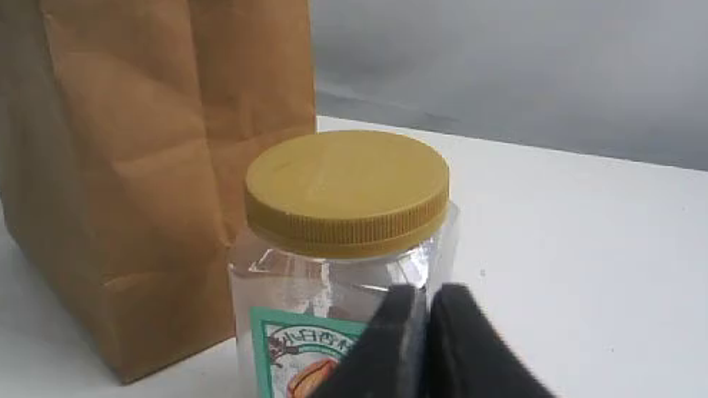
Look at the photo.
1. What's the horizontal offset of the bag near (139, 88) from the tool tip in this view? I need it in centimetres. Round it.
From here, 14 centimetres to the left.
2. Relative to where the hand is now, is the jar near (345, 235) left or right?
left
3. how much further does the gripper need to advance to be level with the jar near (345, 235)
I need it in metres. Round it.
Roughly 0.16 metres.
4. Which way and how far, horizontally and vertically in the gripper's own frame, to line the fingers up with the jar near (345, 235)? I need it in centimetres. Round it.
Move the gripper 3 centimetres to the left and 5 centimetres down.
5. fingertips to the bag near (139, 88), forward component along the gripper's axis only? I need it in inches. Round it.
Around 10 inches forward.
